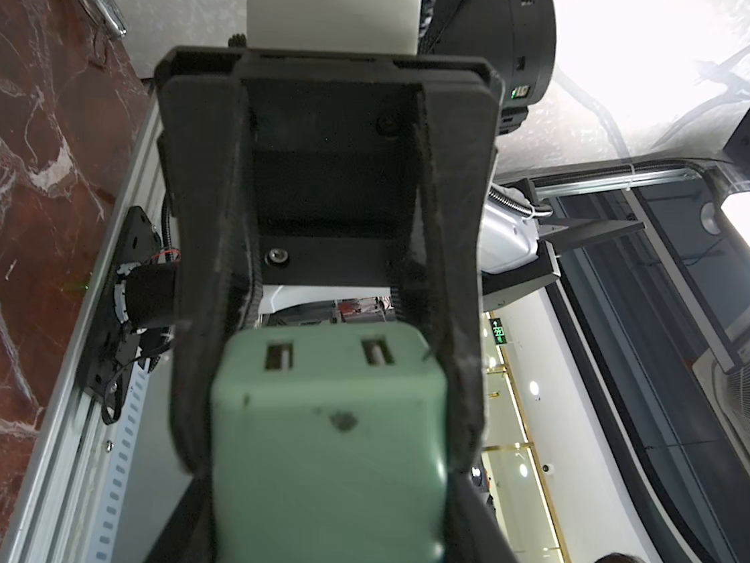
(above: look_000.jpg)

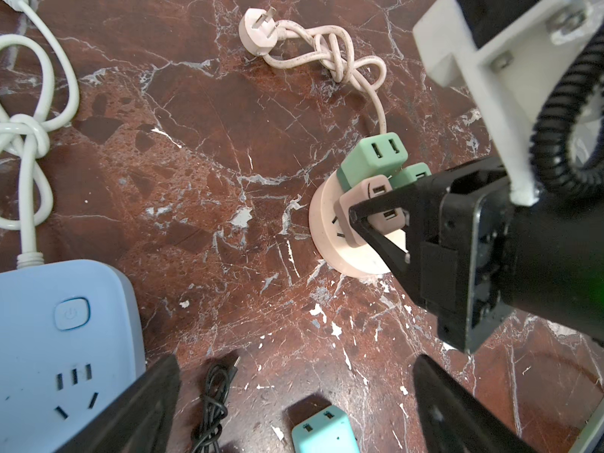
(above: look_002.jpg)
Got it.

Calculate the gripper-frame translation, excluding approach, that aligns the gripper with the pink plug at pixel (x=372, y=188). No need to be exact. 6 cm right and 3 cm up
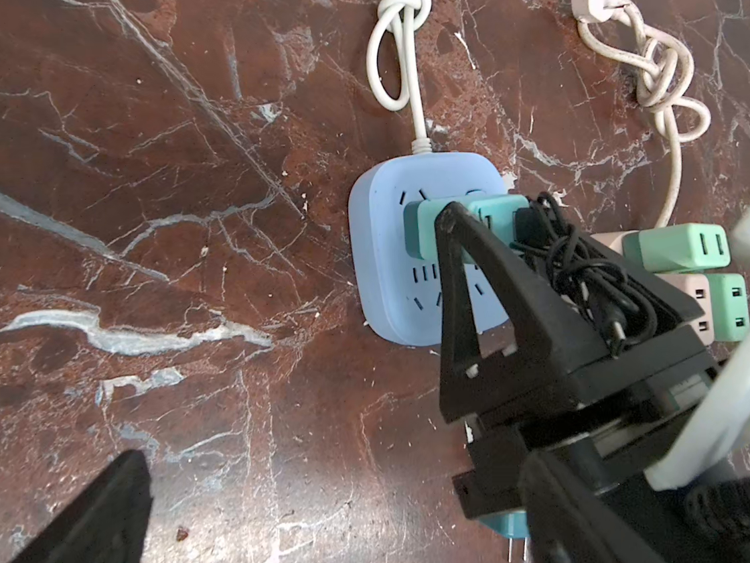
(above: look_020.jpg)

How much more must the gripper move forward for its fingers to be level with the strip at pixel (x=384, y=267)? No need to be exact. approximately 14 cm
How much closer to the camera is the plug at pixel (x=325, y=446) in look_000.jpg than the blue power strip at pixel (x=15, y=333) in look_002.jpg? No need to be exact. 6 cm
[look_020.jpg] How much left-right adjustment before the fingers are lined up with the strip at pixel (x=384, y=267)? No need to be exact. 3 cm right
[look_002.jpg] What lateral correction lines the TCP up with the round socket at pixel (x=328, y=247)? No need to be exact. 3 cm right
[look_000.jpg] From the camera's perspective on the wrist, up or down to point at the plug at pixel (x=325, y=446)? up
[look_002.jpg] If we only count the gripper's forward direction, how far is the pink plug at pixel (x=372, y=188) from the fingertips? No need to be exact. approximately 12 cm
